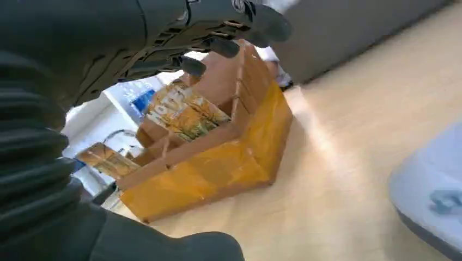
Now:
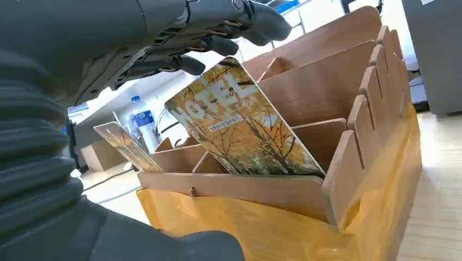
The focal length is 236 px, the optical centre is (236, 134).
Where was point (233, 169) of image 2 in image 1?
[189, 138]
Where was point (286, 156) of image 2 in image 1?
[212, 117]
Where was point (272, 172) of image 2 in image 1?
[209, 129]
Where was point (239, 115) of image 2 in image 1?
[185, 103]
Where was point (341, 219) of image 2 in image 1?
[245, 135]
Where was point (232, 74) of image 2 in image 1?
[178, 85]
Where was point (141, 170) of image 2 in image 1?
[119, 178]
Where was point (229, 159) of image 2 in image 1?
[185, 132]
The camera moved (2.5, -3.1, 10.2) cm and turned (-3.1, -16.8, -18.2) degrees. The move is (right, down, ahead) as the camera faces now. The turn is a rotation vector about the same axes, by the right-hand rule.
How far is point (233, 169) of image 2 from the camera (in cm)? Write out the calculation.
Match in image 1: (189, 138)
Lens distortion: small
Without the rotation = (189, 138) rotated by (3.1, 16.8, 18.2) degrees = (261, 122)
Disparity in y = 122 - 169 = -47 px
Pixels from centre = 122 - 134 = -12 px
Depth = (focal length * move down - pixels from centre * move ahead) / disparity = (236 * (-3.1) - (-12) * 10.2) / (-47) = (-731.6 - (-122.4)) / (-47) = -609.2 / (-47) = 13.0 cm
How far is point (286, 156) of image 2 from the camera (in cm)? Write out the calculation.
Match in image 1: (212, 117)
Lens distortion: small
Without the rotation = (212, 117) rotated by (3.1, 16.8, 18.2) degrees = (290, 108)
Disparity in y = 108 - 156 = -48 px
Pixels from centre = 108 - 134 = -26 px
Depth = (focal length * move down - pixels from centre * move ahead) / disparity = (236 * (-3.1) - (-26) * 10.2) / (-48) = (-731.6 - (-265.2)) / (-48) = -466.4 / (-48) = 9.7 cm
